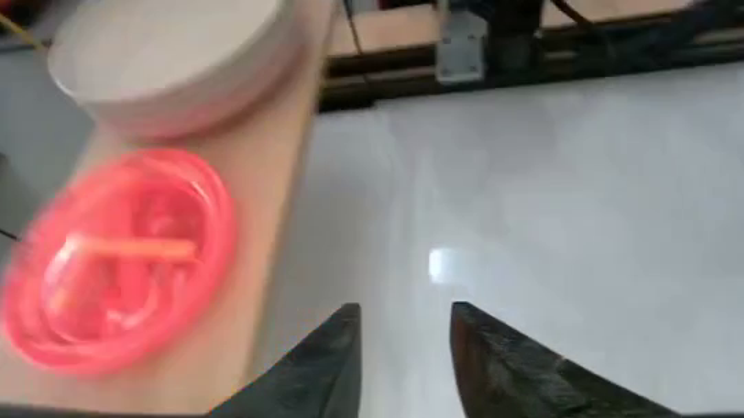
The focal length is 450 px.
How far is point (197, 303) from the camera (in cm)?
25.9
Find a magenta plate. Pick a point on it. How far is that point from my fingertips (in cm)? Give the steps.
Where the fingertips would meet: pixel (408, 329), depth ≈ 11.0 cm
Magenta plate: pixel (116, 281), depth ≈ 29.2 cm
Ahead = object depth - fingertip depth = 29.2 - 11.0 = 18.2 cm
Right of the fingertips ≈ -17.6 cm
Down from the fingertips ≈ 0.0 cm
Straight-line distance = √(ahead² + right² + down²) = √(18.2² + (-17.6)² + 0.0²) = 25.3 cm
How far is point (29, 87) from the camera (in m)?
2.361
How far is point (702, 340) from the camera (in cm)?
32.1
